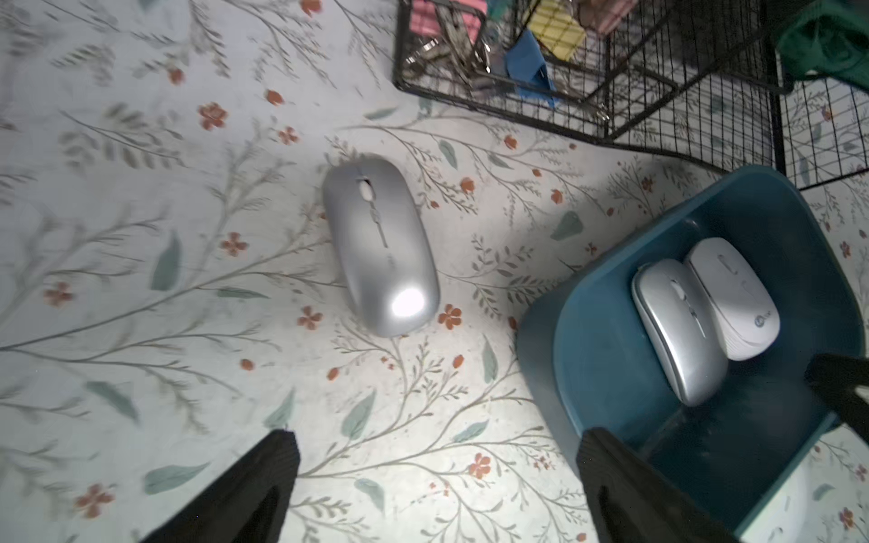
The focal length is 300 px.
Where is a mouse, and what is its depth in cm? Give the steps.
Pixel: (375, 225)
Edge pixels: (353, 161), (410, 331)
Apparent size = sqrt((410 - 353)^2 + (331 - 161)^2) = 179 px
True size ≈ 10.8 cm
Depth = focal length * true size / apparent size = 300 * 10.8 / 179 = 18.1 cm
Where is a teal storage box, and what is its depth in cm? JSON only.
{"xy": [728, 447], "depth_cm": 21.2}
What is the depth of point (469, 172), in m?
0.23
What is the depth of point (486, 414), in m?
0.21
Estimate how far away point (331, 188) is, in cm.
19.0
